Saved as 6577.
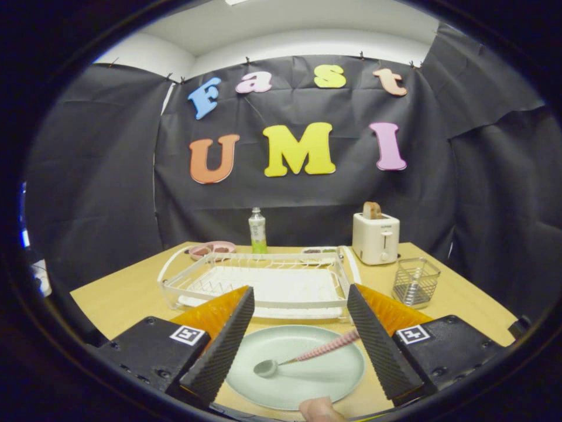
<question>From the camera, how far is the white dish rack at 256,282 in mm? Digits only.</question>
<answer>464</answer>
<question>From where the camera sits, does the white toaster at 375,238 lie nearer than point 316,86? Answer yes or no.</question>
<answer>Yes.</answer>
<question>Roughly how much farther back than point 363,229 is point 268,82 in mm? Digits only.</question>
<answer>311</answer>
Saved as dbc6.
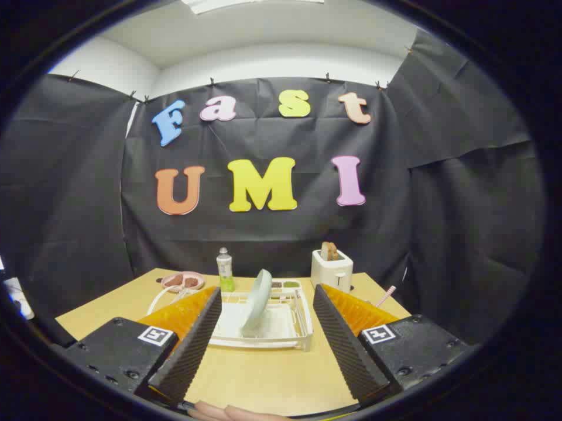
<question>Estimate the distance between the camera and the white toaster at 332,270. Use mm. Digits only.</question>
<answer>617</answer>
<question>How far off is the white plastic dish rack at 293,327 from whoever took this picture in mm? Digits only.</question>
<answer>433</answer>
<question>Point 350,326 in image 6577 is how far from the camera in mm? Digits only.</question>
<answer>264</answer>
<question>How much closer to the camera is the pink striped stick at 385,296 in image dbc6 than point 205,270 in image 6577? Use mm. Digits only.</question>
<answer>164</answer>
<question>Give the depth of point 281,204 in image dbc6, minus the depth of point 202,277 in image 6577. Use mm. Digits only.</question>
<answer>491</answer>
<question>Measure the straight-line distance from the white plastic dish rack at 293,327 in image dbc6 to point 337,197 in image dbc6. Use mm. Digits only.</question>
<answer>755</answer>
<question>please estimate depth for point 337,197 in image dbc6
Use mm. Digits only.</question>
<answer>972</answer>
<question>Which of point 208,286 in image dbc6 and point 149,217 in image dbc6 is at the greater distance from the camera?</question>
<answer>point 149,217 in image dbc6</answer>
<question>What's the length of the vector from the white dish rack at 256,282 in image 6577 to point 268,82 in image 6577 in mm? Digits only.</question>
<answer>1179</answer>
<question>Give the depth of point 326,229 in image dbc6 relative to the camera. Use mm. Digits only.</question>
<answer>971</answer>
